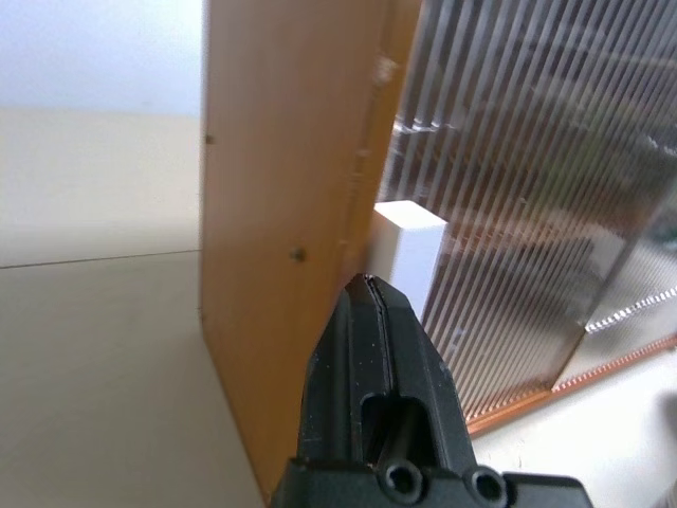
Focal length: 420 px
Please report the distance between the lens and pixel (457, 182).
5.0 inches
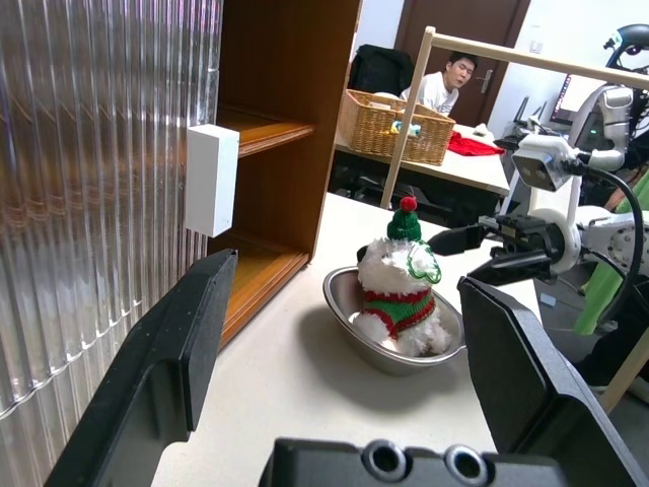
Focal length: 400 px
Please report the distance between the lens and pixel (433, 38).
32.4 inches
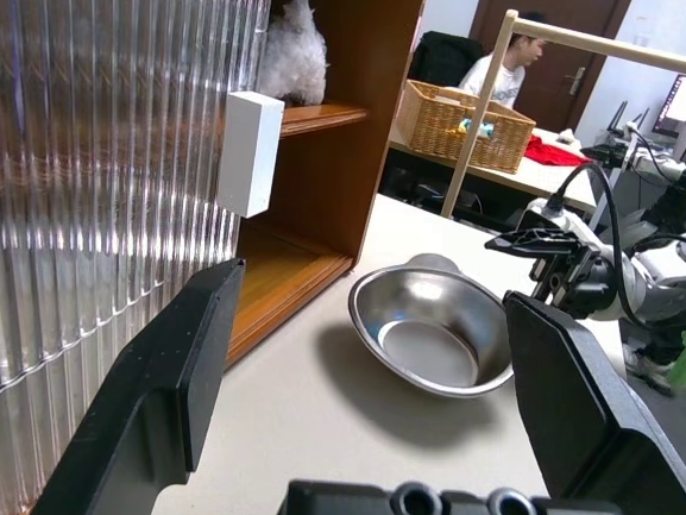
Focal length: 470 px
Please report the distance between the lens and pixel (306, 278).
16.6 inches
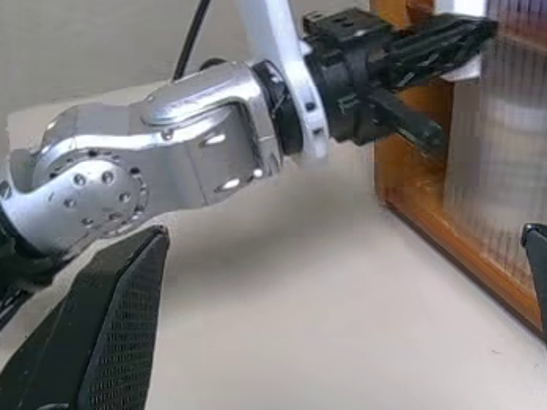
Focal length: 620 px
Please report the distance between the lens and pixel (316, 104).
10.7 inches
